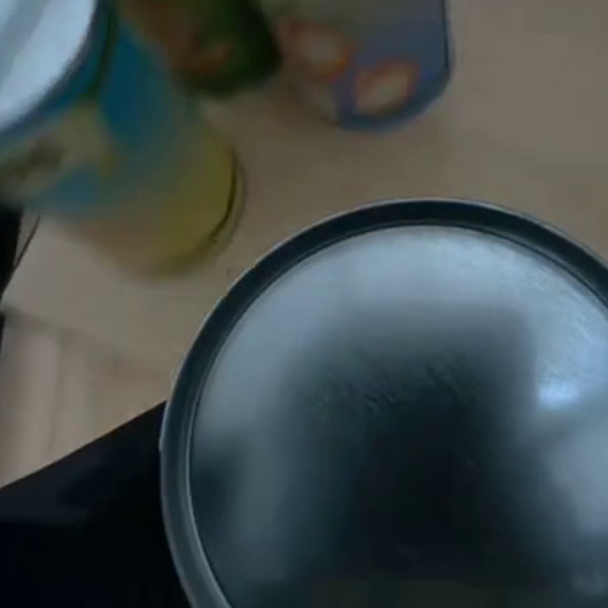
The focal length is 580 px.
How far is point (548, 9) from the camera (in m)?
0.217
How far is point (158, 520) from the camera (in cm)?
7.1
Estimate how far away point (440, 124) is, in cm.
21.2
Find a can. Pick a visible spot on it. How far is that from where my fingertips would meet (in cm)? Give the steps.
Where the fingertips would meet: at (426, 409), depth ≈ 11.0 cm
Can: at (27, 91), depth ≈ 12.6 cm
Ahead = object depth − fingertip depth = 12.6 − 11.0 = 1.6 cm
Right of the fingertips ≈ -8.7 cm
Down from the fingertips ≈ -6.8 cm
Distance = √(ahead² + right² + down²) = √(1.6² + (-8.7)² + (-6.8)²) = 11.2 cm
